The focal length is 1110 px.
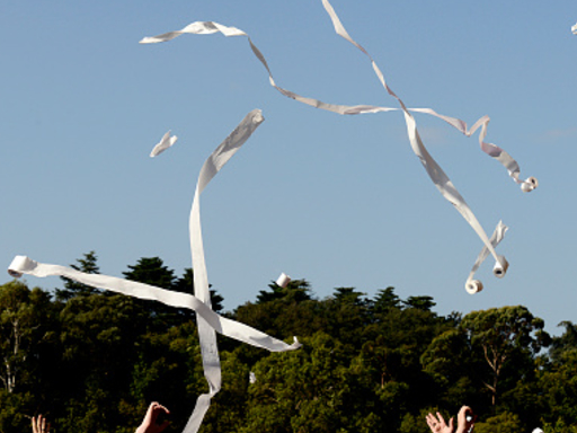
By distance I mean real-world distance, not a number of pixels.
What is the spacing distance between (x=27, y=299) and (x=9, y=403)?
8.28 metres

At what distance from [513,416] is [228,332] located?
7175 cm

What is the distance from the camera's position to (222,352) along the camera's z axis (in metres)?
79.7

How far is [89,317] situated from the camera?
78.2 meters

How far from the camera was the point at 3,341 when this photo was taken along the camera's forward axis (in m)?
74.0

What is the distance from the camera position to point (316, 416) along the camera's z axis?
61.6 meters

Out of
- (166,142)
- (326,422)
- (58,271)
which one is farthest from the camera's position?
(326,422)

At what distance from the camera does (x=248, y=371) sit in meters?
72.3

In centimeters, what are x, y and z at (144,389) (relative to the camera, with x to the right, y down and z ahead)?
(-994, 1197, 7685)

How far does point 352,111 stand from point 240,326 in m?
2.11

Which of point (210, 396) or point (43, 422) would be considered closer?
point (210, 396)

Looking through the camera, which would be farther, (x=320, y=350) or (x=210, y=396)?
(x=320, y=350)

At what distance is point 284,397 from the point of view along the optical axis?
63620 mm

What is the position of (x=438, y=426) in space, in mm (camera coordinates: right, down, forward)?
(1174, 1645, 8839)

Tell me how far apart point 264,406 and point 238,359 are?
12.7 meters

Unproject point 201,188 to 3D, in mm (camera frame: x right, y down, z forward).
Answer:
(-531, -168, 6748)

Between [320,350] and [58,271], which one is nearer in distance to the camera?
[58,271]

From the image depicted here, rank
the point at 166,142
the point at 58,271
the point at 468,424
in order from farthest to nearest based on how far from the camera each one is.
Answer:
the point at 468,424 > the point at 166,142 > the point at 58,271

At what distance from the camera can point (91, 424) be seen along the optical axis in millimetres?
72964

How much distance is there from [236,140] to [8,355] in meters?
69.9

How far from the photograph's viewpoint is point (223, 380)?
228ft

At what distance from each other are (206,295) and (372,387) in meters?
59.5

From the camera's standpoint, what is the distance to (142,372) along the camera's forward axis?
78002mm
